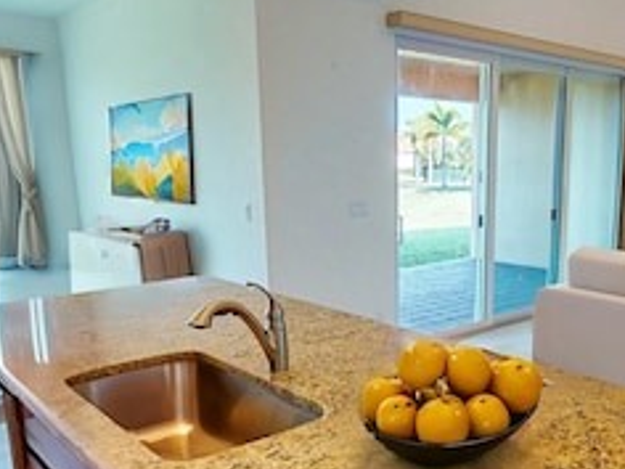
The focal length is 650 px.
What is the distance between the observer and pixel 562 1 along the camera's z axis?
4.85 m

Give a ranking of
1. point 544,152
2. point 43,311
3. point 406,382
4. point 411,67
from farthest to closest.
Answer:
point 544,152, point 411,67, point 43,311, point 406,382

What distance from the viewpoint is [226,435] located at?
5.44 ft

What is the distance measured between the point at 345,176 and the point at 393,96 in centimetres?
61

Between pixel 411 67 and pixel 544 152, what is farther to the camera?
pixel 544 152

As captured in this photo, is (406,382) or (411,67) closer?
(406,382)

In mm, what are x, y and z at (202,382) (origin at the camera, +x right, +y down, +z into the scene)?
(-269, 394, 1741)

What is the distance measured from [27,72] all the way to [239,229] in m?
3.17

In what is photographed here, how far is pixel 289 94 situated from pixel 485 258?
197cm

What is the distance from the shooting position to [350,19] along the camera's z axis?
401 cm

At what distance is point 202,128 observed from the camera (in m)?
4.34

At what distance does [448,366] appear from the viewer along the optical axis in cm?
101

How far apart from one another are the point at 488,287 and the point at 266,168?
2.08m

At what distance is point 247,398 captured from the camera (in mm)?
1575

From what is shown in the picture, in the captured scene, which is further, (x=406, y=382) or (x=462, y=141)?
(x=462, y=141)

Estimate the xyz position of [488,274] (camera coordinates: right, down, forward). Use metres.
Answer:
(1.38, 0.31, 4.83)

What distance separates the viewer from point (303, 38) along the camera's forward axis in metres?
3.86

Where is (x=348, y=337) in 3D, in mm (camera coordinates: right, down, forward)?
(113, 289, 1780)

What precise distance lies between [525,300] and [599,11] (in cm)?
240

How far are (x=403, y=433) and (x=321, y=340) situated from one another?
33.0 inches

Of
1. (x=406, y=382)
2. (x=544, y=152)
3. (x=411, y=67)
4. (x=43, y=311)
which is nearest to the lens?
(x=406, y=382)

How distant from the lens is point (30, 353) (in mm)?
1784

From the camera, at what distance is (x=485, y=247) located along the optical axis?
188 inches
